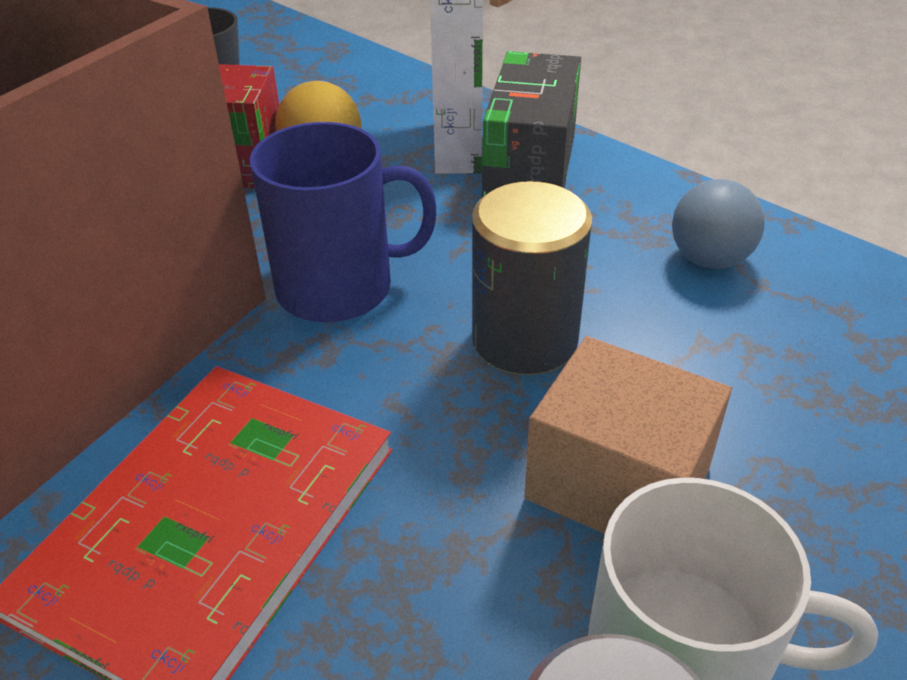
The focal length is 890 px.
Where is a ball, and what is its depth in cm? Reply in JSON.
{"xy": [718, 224], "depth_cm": 63.7}
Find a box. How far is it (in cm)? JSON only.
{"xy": [618, 431], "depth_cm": 46.8}
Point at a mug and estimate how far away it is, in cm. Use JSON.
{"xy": [716, 583], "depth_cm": 47.6}
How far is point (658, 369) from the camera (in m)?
0.502
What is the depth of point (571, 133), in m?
0.759
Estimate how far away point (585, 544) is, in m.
0.501
